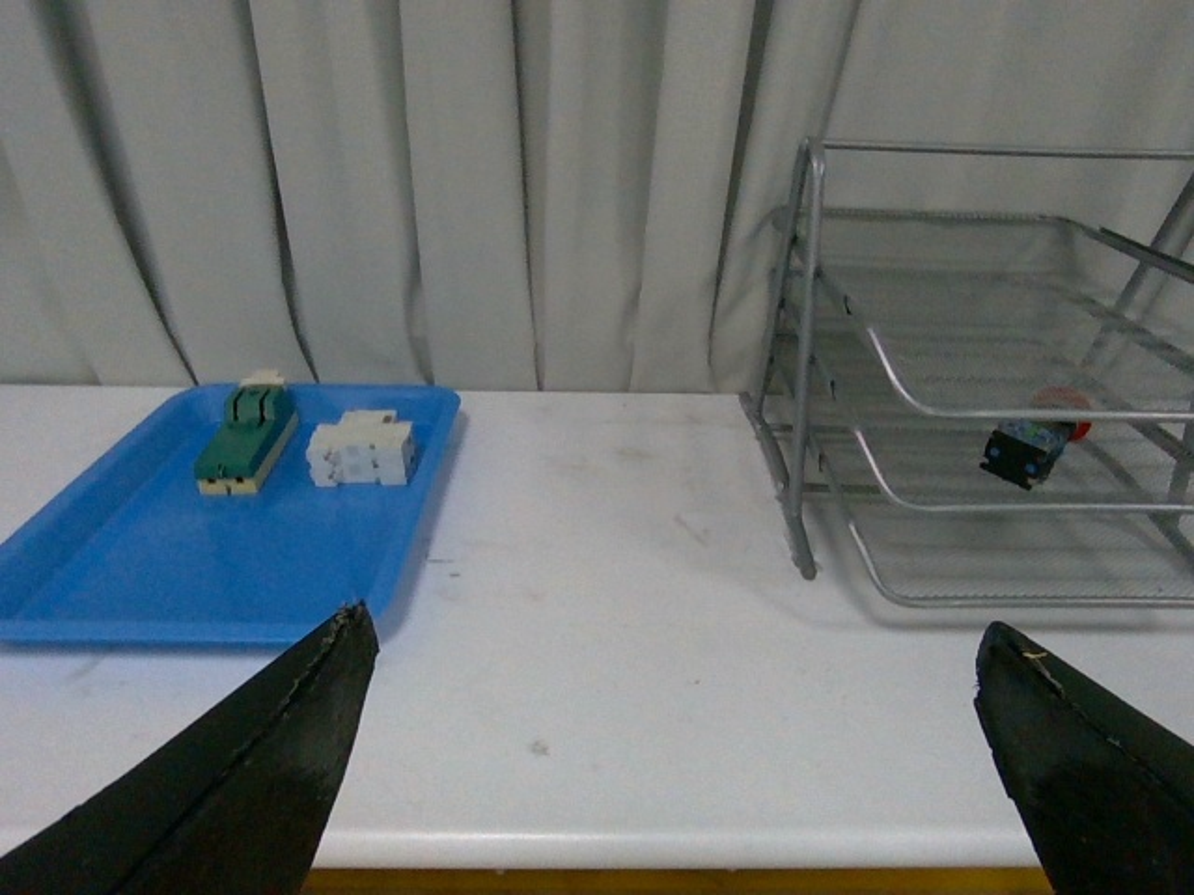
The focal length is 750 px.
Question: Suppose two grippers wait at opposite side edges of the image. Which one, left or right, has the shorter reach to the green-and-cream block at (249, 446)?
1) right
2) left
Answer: 2

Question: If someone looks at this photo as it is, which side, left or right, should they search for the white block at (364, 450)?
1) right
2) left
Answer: 2

